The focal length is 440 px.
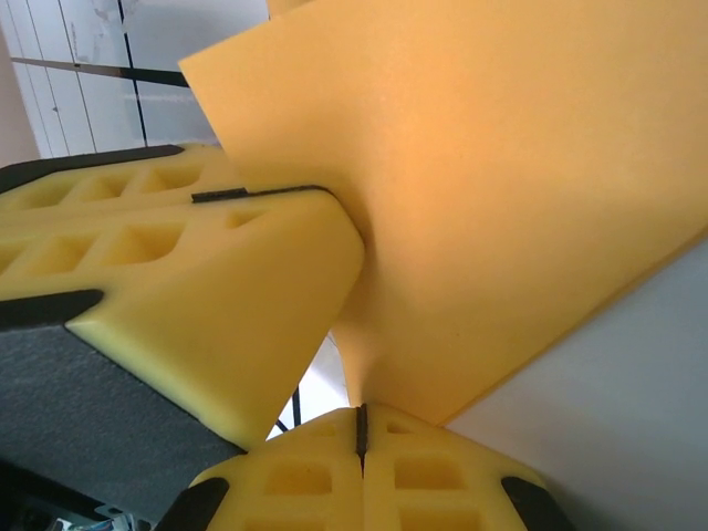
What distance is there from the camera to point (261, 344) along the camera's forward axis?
0.06 metres

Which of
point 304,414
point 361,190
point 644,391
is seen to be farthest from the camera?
point 304,414

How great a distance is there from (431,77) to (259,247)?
0.03 metres

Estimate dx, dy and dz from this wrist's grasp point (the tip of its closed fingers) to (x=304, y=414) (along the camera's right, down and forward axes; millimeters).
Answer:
(-16, 7, 32)

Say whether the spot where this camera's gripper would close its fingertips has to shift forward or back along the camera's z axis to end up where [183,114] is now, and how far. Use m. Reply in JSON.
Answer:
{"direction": "forward", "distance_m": 0.038}

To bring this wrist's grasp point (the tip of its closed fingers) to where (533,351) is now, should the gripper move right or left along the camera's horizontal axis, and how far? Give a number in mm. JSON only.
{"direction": "right", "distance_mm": 23}

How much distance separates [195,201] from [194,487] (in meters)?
0.04

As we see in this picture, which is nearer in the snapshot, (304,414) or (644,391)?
(644,391)

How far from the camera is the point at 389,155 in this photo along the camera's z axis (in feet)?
0.21

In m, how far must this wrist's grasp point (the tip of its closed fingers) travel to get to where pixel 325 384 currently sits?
0.02

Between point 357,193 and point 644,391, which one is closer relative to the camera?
point 644,391

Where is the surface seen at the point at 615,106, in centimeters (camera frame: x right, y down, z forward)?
(2.6, -1.6, 4.3)

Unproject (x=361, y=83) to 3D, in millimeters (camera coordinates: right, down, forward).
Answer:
(1, -25, 59)

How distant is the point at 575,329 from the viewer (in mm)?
54

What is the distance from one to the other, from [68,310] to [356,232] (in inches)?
1.66

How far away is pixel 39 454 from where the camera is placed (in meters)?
0.06

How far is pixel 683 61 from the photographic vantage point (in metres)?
0.04

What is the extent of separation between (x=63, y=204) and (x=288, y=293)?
44 millimetres

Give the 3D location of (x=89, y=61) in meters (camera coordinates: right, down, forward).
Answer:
(-0.123, -0.097, 0.200)

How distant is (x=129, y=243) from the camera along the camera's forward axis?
0.07 m

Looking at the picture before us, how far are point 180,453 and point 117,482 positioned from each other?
0.047 ft

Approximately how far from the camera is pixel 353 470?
0.07 meters

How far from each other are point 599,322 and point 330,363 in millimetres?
66

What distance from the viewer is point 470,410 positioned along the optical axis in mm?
72

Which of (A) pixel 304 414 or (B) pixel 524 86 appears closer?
(B) pixel 524 86

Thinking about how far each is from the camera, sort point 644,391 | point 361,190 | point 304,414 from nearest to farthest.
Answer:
point 644,391, point 361,190, point 304,414

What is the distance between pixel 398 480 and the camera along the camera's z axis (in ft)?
0.23
